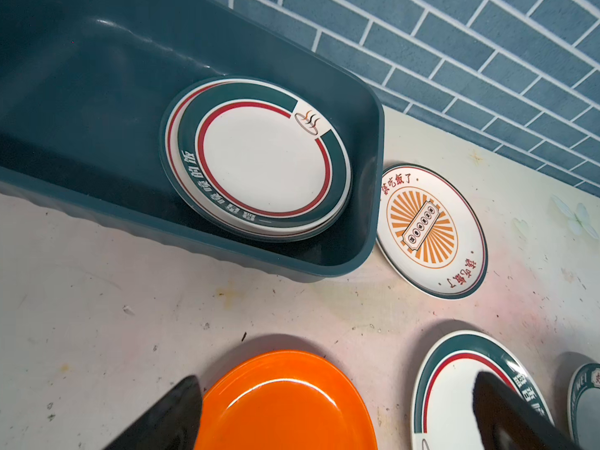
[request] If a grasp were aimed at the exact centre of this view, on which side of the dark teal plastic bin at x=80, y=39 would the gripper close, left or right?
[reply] right
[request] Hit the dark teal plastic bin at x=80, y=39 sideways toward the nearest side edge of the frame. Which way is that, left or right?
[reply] left
